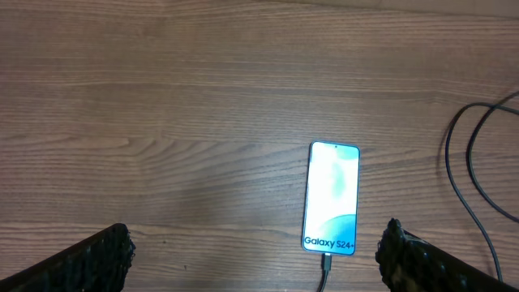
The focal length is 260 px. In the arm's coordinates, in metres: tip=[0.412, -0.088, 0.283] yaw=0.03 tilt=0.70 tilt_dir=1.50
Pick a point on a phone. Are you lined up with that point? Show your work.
Phone: pixel (334, 165)
Where the gripper would land if lowered vertically: (241, 218)
Offset right in the image ~ 0.136 m
Offset up in the image ~ 0.077 m
Image right, in the arm's axes = (cos(yaw), sin(yaw)) = (cos(0.03), sin(0.03)) = (1.000, 0.030)
Image up, in the arm's axes = (-sin(yaw), cos(yaw)) = (-0.030, 1.000)
Move = offset right * image right + offset up * image up = 0.136 * (1.000, 0.030) + 0.077 * (-0.030, 1.000) = (0.134, 0.081) m
Target = tip + move = (0.412, -0.088) + (0.134, 0.081) = (0.546, -0.007) m
Distance to move = sqrt(0.134**2 + 0.081**2) = 0.157 m
Lined up (within 0.02 m)? 0.157 >= 0.02, so no
